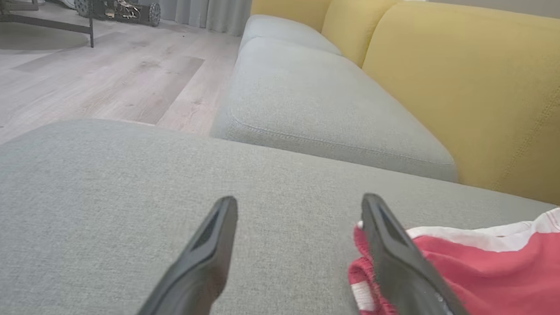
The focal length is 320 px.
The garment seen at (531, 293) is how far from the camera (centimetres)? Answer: 23.9
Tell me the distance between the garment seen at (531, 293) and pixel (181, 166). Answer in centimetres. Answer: 35.9
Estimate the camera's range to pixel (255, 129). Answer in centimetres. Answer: 62.7
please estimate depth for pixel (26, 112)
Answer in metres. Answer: 1.147
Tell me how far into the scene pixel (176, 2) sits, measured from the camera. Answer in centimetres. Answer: 340.7
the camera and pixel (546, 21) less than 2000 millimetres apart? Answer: yes
